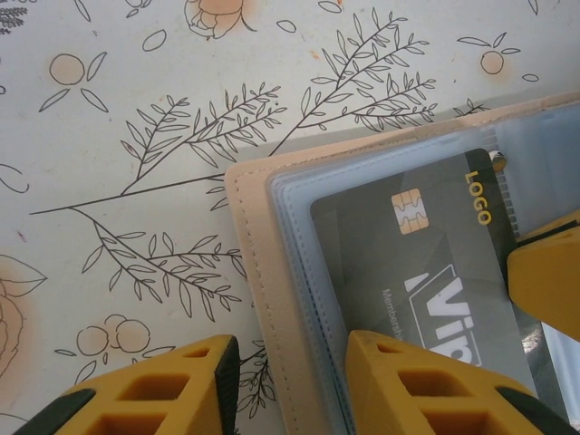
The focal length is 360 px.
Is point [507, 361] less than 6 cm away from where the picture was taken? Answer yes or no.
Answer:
no
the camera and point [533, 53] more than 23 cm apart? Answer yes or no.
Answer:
no
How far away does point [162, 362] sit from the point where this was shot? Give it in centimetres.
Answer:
roughly 7.4 cm
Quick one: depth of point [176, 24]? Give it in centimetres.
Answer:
roughly 10.5 cm
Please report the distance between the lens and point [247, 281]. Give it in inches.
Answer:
roughly 4.1 in
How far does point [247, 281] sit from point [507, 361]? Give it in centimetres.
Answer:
roughly 7.9 cm
